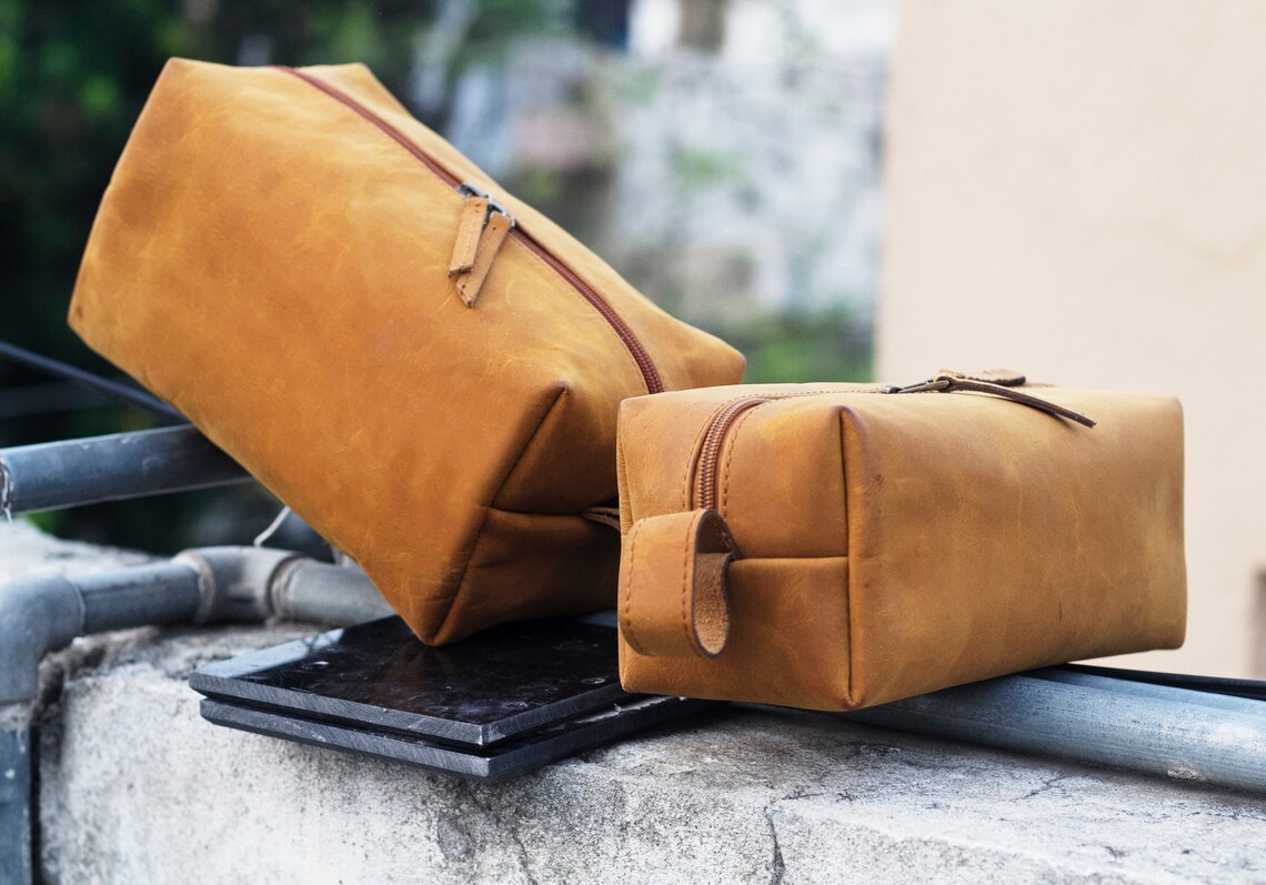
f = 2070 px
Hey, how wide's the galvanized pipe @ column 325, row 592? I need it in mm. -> About 25 millimetres.
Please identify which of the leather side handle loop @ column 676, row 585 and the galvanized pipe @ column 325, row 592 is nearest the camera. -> The leather side handle loop.
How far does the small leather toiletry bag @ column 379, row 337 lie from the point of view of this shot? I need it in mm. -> About 810 millimetres.
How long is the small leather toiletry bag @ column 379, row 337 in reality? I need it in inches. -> About 10.1 inches.
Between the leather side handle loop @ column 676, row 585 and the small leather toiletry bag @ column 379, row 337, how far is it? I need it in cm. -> About 20.6 centimetres.
